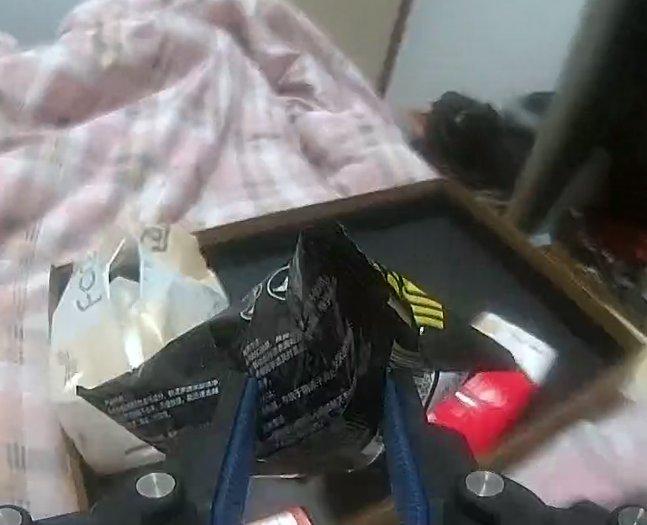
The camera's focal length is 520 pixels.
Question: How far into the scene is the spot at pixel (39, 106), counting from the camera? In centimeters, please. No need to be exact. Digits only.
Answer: 41

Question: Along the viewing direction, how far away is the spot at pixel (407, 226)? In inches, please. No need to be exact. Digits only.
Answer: 16

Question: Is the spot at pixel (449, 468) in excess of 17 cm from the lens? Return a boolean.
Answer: False

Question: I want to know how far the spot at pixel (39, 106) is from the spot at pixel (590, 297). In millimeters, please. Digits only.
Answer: 477

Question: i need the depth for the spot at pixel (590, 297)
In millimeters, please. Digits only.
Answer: 306

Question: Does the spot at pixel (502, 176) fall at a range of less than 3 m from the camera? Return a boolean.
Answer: True

